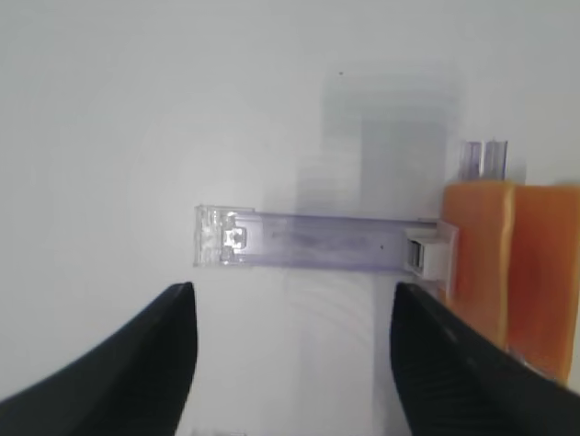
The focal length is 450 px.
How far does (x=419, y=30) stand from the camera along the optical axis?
27.0 cm

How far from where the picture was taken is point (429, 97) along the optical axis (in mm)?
274

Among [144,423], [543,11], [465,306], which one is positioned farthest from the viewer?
[543,11]

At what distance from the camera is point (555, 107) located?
271mm

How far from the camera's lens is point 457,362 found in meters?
0.080

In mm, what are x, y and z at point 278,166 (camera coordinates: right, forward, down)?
(-7, 284, -32)

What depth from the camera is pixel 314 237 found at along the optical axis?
28.9cm

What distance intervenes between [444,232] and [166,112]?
183 millimetres

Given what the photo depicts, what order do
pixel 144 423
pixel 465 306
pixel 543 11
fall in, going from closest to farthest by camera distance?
pixel 144 423 < pixel 465 306 < pixel 543 11

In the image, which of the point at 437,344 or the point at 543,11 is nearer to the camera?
the point at 437,344

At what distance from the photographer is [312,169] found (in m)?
0.283

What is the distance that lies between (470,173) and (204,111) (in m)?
0.170

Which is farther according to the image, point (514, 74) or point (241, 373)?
point (241, 373)

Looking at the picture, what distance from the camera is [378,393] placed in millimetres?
301

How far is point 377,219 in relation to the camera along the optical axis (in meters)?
0.285

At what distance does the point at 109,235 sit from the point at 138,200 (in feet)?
0.099

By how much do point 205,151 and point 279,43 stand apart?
3.20 inches

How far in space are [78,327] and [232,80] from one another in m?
0.189

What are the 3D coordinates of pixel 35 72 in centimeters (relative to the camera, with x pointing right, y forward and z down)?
(-16.0, 28.3, -9.2)

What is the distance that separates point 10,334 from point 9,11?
0.681 feet

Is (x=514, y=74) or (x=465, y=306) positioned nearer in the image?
(x=465, y=306)

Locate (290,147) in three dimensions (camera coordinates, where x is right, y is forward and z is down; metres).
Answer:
(0.001, 0.282, -0.044)

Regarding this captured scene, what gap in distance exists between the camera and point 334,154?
281mm
